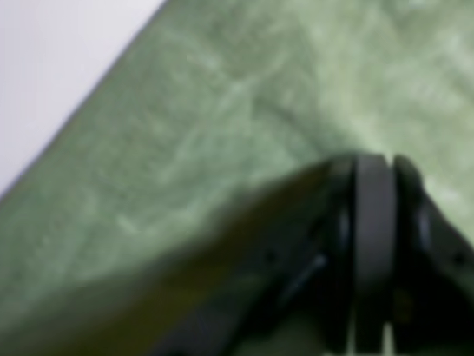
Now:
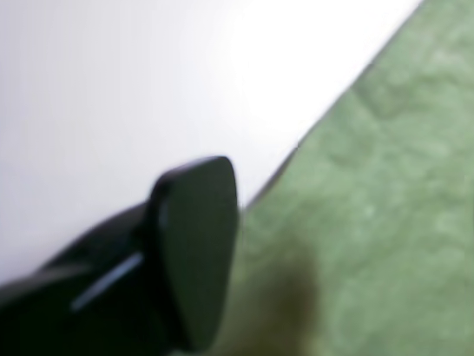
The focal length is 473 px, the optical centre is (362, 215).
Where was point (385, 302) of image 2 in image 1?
hidden
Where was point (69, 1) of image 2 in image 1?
out of view
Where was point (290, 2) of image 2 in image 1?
out of view
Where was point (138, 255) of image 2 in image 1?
on the gripper
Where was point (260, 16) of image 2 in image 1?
out of view
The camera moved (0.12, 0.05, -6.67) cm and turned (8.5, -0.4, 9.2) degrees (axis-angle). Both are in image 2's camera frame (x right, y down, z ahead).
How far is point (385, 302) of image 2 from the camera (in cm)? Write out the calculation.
Match in image 1: hidden, so can't triangulate
Estimated depth ≈ 18.8 cm
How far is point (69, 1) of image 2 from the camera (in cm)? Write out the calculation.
Match in image 1: out of view, so can't triangulate
Estimated depth ≈ 14.3 cm
